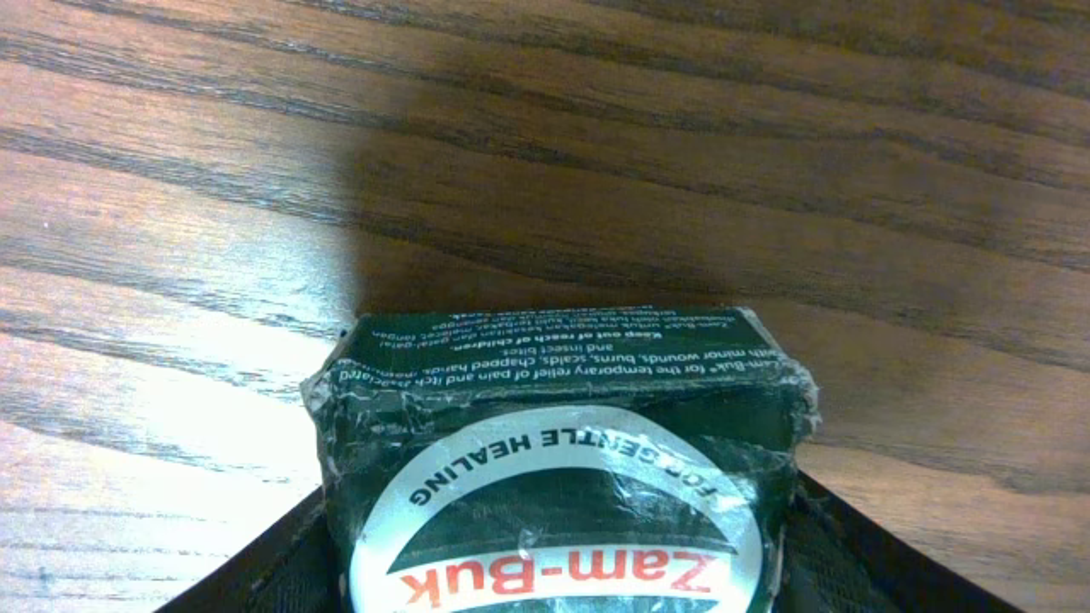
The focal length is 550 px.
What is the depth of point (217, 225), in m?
0.081
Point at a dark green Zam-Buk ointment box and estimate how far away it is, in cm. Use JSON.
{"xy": [557, 443], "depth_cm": 6.6}
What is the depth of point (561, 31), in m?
0.075
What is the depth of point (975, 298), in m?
0.092
